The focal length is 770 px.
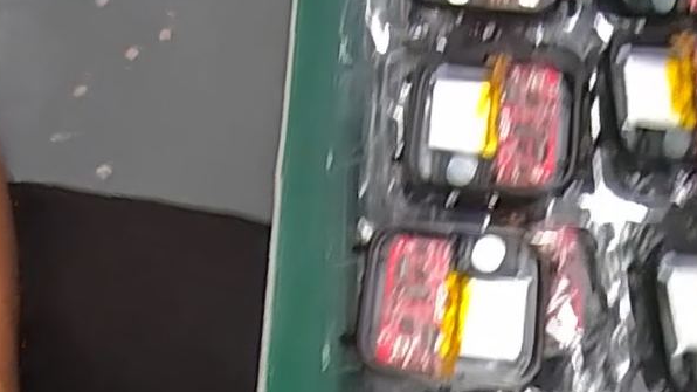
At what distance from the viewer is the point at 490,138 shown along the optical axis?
0.630ft

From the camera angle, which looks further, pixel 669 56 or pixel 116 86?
pixel 116 86

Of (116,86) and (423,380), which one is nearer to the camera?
(423,380)

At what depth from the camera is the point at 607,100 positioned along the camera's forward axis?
19.8cm

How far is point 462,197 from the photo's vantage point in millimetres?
193

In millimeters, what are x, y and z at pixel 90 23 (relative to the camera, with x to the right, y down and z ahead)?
(-337, -226, 1027)

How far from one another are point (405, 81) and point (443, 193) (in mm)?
32

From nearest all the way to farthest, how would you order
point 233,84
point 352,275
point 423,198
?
point 423,198
point 352,275
point 233,84

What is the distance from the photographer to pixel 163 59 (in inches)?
40.17

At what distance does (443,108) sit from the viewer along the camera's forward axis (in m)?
0.196

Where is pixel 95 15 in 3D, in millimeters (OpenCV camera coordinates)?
(-334, -239, 1034)

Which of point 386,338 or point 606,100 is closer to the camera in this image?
point 386,338

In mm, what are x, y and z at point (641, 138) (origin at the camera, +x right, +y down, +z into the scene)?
(73, -14, 185)

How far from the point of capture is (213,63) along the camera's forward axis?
1.008 meters

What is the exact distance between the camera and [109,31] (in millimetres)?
1033

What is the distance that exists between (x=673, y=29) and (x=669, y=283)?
0.222 feet

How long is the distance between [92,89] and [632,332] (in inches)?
37.63

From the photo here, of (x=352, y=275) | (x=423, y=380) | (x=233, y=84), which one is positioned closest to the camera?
(x=423, y=380)

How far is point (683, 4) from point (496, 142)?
0.067 m

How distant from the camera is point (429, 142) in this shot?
0.640 ft

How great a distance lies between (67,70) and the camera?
102.4 centimetres

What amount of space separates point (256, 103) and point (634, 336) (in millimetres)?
846

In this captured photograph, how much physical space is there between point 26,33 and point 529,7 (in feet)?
3.124
